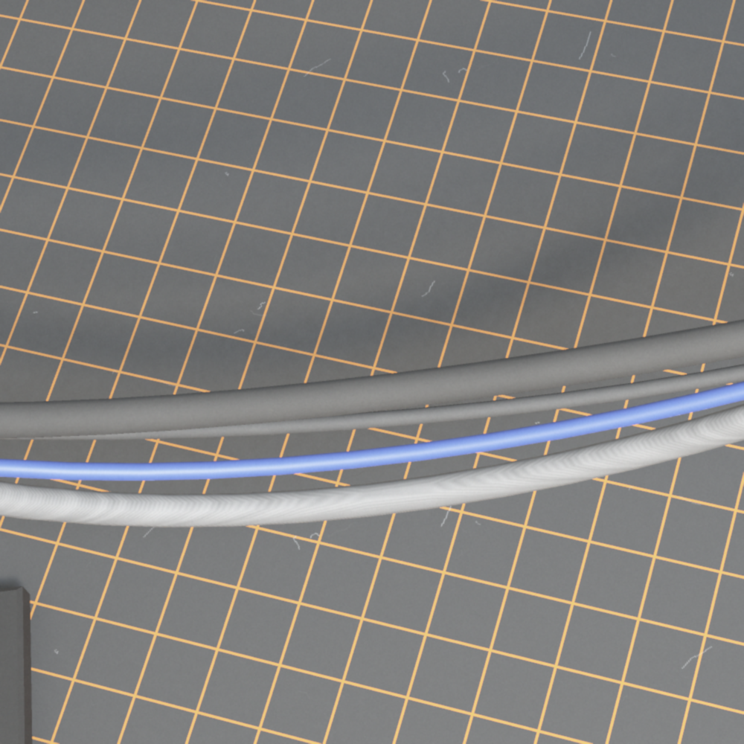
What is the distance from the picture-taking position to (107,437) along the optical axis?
0.64 meters

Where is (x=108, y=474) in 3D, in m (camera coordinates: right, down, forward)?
(-0.082, 0.032, 0.669)

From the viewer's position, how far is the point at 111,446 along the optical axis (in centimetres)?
91.3

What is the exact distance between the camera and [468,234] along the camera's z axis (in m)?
0.93

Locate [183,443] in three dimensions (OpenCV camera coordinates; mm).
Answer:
(-80, 30, 909)

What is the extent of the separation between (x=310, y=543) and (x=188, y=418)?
26.0cm

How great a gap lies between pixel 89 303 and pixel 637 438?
1.092 feet

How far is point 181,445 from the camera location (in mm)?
909

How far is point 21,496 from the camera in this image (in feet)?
2.24

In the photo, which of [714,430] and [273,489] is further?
[273,489]

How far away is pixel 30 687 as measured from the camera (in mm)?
869

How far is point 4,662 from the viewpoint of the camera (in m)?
0.86

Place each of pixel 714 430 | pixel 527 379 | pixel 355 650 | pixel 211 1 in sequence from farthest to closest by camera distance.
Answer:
pixel 211 1
pixel 355 650
pixel 714 430
pixel 527 379

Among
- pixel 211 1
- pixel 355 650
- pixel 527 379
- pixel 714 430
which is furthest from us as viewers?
pixel 211 1

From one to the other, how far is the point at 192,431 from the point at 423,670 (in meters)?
0.24

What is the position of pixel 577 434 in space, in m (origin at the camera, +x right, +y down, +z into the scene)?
(0.064, 0.020, 0.669)

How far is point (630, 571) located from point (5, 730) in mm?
256

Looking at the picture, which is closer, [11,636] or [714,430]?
[714,430]

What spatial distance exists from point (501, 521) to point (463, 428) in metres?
0.04

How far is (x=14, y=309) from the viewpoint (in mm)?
946

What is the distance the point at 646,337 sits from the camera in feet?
2.04

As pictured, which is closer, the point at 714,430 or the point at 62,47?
the point at 714,430
